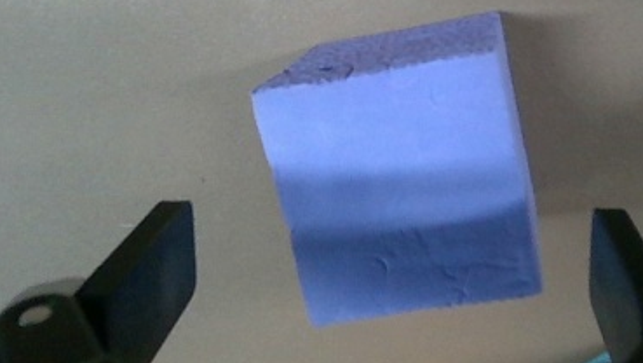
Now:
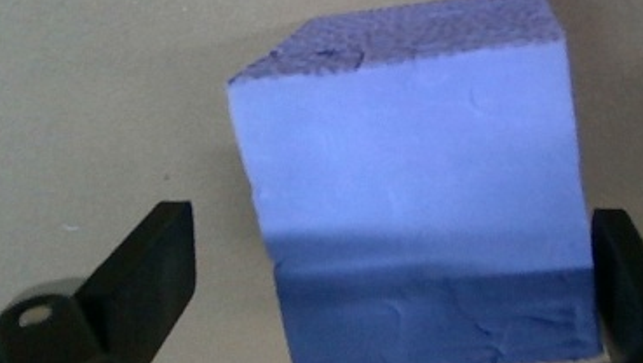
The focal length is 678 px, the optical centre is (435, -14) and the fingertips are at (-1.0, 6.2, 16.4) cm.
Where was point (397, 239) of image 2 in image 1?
[381, 204]
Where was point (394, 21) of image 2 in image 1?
[380, 44]
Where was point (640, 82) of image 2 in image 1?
[580, 87]
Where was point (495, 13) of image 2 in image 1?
[457, 34]
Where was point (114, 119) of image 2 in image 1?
[159, 133]
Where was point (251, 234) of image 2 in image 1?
[271, 217]
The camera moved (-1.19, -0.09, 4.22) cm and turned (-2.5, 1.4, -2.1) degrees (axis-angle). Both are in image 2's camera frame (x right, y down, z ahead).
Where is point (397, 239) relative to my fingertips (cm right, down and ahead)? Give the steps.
Match in image 1: (381, 204)
Lens distortion: small
Corrected for the turn = (381, 204) rotated by (2.5, -1.4, 2.1) degrees = (358, 170)
Disparity in y = 170 - 239 = -69 px
Pixels from centre = 170 - (-14) = 184 px
Depth = (focal length * move down - pixels from centre * move ahead) / disparity = (678 * (-0.09) - 184 * 4.22) / (-69) = (-61.02 - 776.48) / (-69) = -837.5 / (-69) = 12.1 cm
Right of the camera = (x - centre x) * depth / focal length = (397 - 435) * 12.1 / 678 = -0.7 cm
Down from the camera = (y - centre y) * depth / focal length = (239 - (-14)) * 12.1 / 678 = 4.5 cm
Offset = (right, down, depth) - fingertips = (-0.7, 4.5, 12.1) - (-1.0, 6.2, 16.4) = (0.3, -1.7, -4.3) cm
Between the fingers? no
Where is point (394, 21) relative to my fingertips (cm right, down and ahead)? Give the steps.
Match in image 1: (380, 44)
Lens distortion: small
Corrected for the turn = (380, 44) rotated by (2.5, -1.4, 2.1) degrees = (362, 12)
Disparity in x = 362 - 394 = -32 px
Pixels from centre = 362 - 435 = -73 px
Depth = (focal length * move right - pixels from centre * move ahead) / disparity = (678 * (-1.19) - (-73) * 4.22) / (-32) = (-806.82 - (-308.06)) / (-32) = -498.76 / (-32) = 15.6 cm
Right of the camera = (x - centre x) * depth / focal length = (394 - 435) * 15.6 / 678 = -0.9 cm
Down from the camera = (y - centre y) * depth / focal length = (21 - (-14)) * 15.6 / 678 = 0.8 cm
Offset = (right, down, depth) - fingertips = (-0.9, 0.8, 15.6) - (-1.0, 6.2, 16.4) = (0.1, -5.4, -0.8) cm
Between the fingers? no
